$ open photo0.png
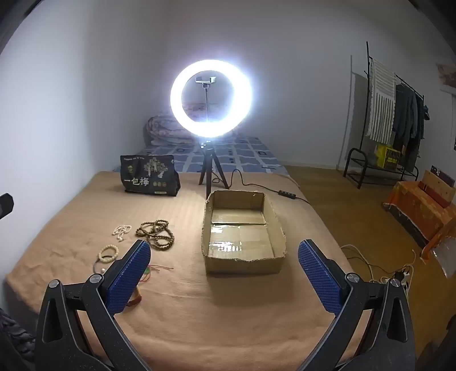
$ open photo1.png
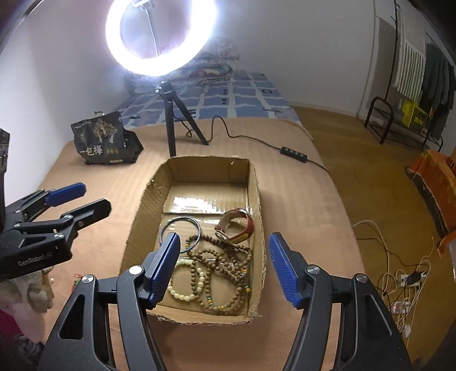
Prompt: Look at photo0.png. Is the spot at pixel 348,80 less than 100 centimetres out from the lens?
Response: No

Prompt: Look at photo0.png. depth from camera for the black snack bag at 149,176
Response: It's 60.3 centimetres away.

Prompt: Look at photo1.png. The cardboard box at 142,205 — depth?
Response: It's about 25.2 centimetres away.

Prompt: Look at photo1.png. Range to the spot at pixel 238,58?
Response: It's about 85.9 centimetres away.

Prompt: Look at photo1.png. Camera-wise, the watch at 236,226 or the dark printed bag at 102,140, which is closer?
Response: Pretty sure it's the watch.

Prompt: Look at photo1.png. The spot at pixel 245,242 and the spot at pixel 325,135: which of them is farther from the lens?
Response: The spot at pixel 325,135 is farther.

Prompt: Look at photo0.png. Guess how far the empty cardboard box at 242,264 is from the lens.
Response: 30.8 centimetres, roughly.

